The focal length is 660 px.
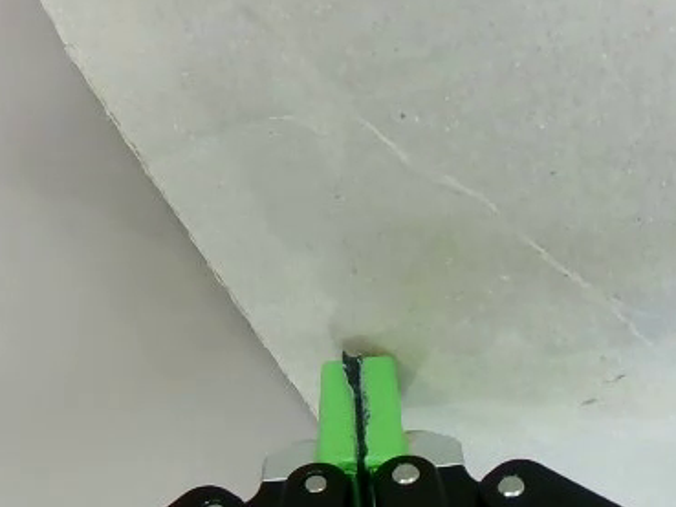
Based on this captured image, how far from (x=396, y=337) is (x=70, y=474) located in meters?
0.17

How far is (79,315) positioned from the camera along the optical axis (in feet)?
0.69

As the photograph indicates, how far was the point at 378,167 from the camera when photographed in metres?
0.12

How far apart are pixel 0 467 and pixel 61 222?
0.12 m

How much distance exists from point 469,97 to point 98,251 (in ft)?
0.45

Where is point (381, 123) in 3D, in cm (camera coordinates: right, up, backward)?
(0.8, 2.3, -11.7)

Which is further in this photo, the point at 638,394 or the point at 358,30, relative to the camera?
the point at 638,394

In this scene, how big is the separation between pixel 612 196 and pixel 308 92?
5.8 centimetres

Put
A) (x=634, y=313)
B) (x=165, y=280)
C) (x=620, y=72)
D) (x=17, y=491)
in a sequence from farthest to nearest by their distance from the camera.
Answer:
(x=17, y=491) → (x=165, y=280) → (x=634, y=313) → (x=620, y=72)

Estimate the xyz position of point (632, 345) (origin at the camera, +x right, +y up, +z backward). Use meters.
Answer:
(0.061, -0.019, -0.126)

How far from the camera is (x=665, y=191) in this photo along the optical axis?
10.5cm

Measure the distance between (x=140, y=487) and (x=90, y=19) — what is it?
0.19m

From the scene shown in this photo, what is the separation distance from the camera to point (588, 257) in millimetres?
118

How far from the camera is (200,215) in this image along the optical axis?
15.0cm

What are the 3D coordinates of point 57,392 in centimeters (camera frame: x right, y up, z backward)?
(-10.3, -5.2, -22.5)

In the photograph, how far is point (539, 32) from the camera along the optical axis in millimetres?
96

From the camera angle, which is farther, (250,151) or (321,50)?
(250,151)

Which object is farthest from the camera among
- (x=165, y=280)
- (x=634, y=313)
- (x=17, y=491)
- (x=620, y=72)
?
(x=17, y=491)

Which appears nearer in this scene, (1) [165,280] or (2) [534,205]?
(2) [534,205]

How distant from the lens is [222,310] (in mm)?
212

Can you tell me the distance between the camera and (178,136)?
138 mm

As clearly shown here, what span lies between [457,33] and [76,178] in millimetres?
130

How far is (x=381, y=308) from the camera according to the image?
0.14m
